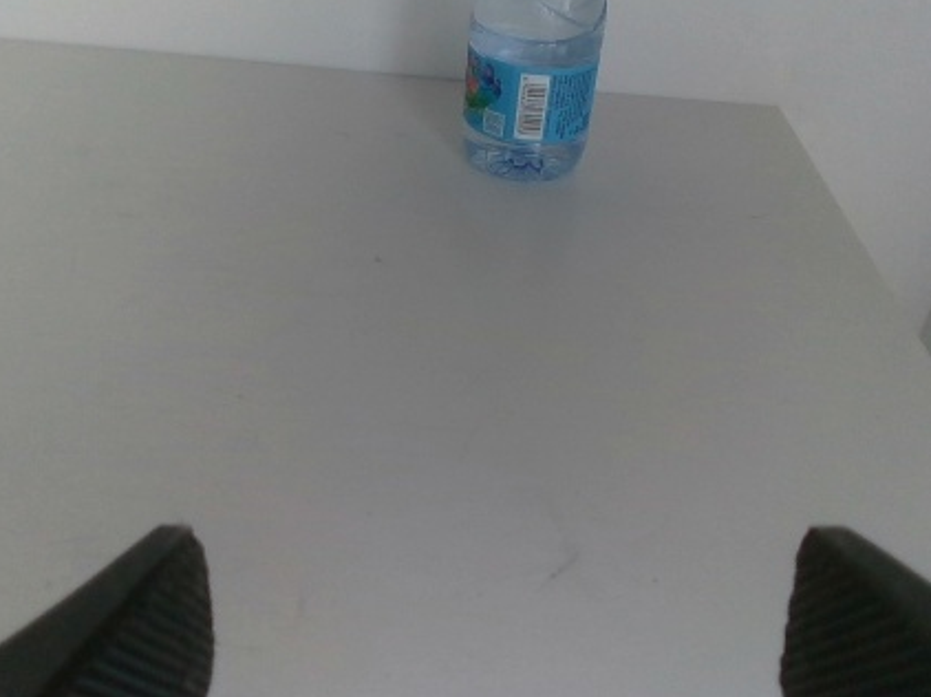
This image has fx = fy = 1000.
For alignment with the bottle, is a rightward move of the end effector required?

yes

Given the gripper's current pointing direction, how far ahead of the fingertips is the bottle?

about 395 millimeters

